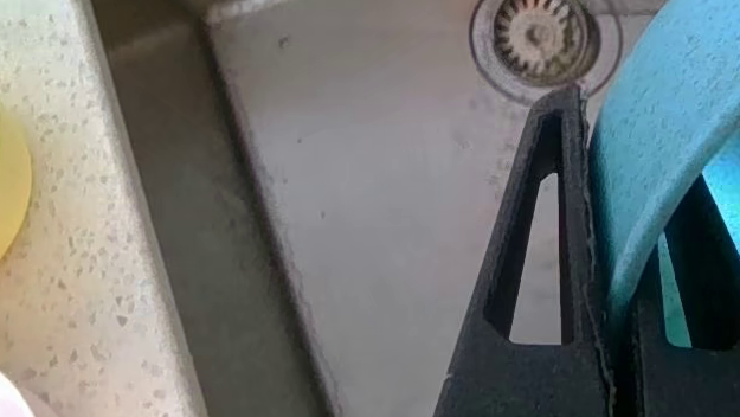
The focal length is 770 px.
Input: Check if the point at <501, 65> is closer to camera than the point at <110, 188>. True or false?
Output: False.
Input: Would you say the sink located at <372, 127> or the point at <91, 333> is farther from the camera? Answer in a sentence.
Output: The sink located at <372, 127> is further.
Input: camera-to-point at <504, 77> minus camera-to-point at <249, 338> in cm? Tell me briefly.
Output: Close to 17.2 cm.
Input: Report the point-to-point distance between the sink located at <372, 127> and the drain located at <538, 31>. Use cm. Answer in a sentence.
Output: The distance is about 15.4 cm.
